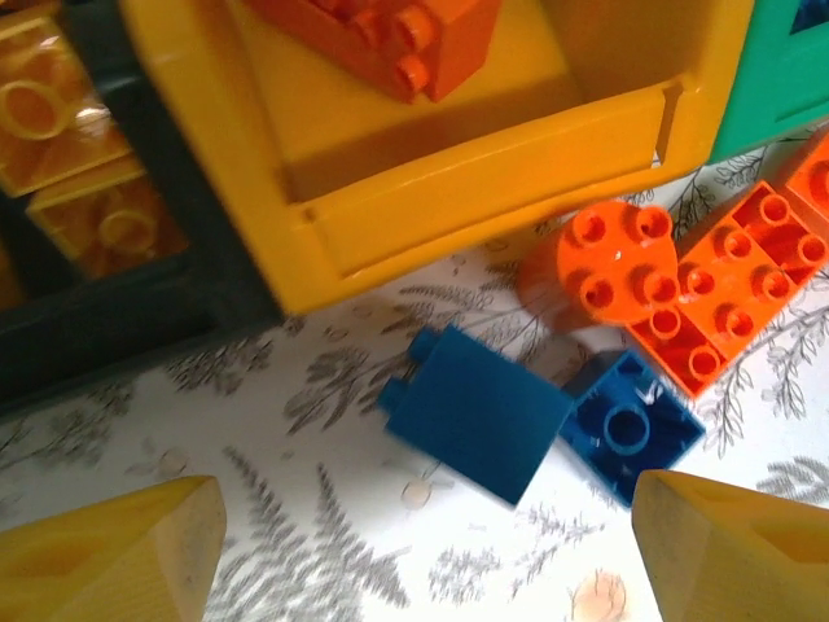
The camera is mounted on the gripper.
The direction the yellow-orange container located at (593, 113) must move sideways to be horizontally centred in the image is left.
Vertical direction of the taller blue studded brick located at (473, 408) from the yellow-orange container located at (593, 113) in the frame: down
